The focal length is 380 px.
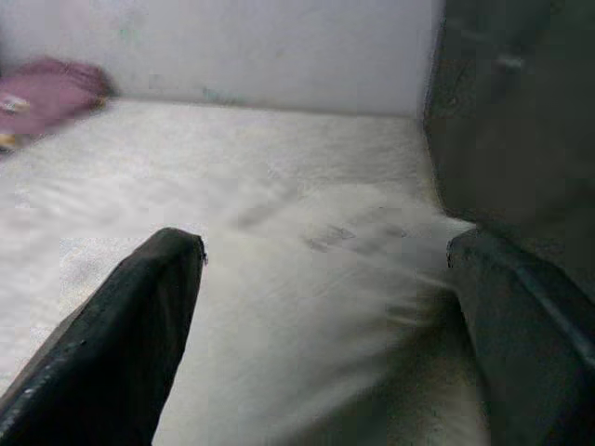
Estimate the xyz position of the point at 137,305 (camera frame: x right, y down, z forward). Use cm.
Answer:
(-2.8, 1.5, 6.6)

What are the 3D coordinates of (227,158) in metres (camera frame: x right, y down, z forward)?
(-0.196, -0.174, 1.054)

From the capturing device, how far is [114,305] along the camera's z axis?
6.5 centimetres

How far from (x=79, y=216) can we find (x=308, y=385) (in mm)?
697

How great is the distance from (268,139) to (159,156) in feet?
1.052

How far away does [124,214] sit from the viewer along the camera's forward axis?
827 mm

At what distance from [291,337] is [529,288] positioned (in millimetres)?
320

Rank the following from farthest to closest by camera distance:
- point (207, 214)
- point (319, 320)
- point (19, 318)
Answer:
point (207, 214) → point (19, 318) → point (319, 320)

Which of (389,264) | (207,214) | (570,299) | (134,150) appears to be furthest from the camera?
(134,150)

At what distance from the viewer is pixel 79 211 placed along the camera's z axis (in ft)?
2.754

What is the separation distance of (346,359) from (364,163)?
28.18 inches

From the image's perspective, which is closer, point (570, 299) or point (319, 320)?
point (570, 299)

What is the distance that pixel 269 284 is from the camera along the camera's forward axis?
41.3 centimetres

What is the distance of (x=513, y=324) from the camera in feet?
0.244

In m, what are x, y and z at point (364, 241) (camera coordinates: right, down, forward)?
(0.083, 0.025, 0.472)

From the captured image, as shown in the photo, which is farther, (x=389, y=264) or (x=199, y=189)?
(x=199, y=189)

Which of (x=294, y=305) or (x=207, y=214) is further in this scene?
(x=207, y=214)

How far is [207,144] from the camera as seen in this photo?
113.6 centimetres

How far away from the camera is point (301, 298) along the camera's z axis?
40.3 cm

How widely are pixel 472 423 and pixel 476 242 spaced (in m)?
0.453

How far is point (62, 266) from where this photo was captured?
0.685 meters

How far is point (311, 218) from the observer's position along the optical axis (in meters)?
0.527

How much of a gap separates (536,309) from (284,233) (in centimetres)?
42.9
